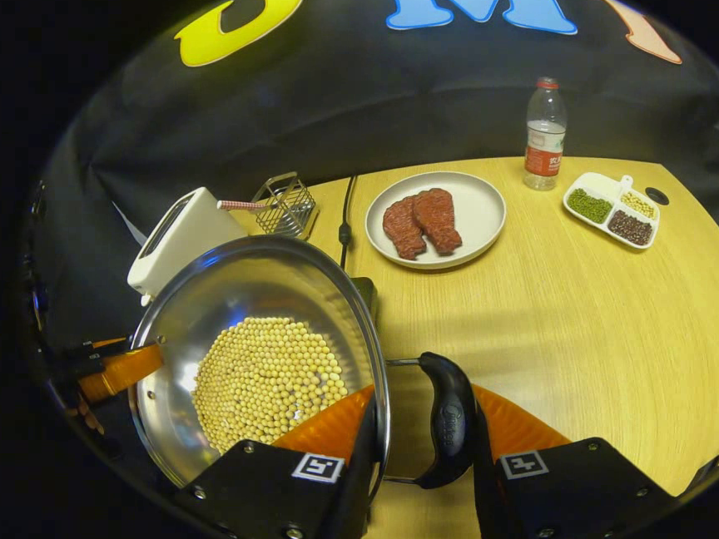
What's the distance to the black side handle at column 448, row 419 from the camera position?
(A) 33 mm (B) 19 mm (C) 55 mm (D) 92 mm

(D) 92 mm

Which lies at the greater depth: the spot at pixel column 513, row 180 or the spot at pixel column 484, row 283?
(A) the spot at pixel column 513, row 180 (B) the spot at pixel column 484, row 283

(A) the spot at pixel column 513, row 180

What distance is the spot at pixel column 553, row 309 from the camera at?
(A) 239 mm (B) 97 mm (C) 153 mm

(A) 239 mm

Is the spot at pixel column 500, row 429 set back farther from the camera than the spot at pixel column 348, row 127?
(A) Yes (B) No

(B) No

